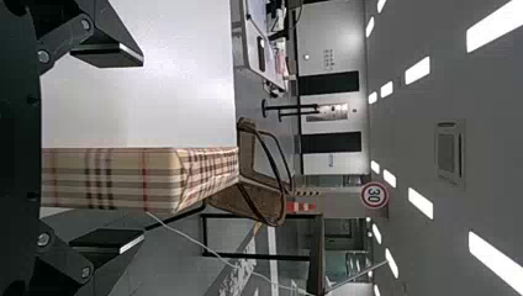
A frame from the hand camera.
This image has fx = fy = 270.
width of the round red-rimmed sign seen at x=375, y=193 in centimetres?
=> Probably around 44 centimetres.
What's the range from the camera to the round red-rimmed sign seen at x=375, y=193 in centimetres?
=> It's 449 centimetres away.
dist the plaid box seen at x=144, y=179 to the round red-rimmed sign seen at x=375, y=193 in centimetres?
=> About 483 centimetres apart.
